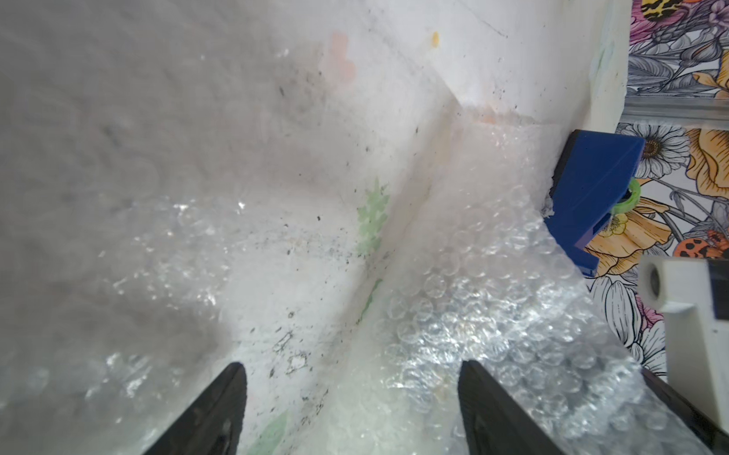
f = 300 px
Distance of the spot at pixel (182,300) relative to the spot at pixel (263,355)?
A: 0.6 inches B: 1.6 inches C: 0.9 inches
B
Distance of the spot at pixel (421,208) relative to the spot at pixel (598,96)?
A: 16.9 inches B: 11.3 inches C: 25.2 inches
A
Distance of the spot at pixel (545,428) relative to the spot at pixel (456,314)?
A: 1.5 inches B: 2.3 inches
B
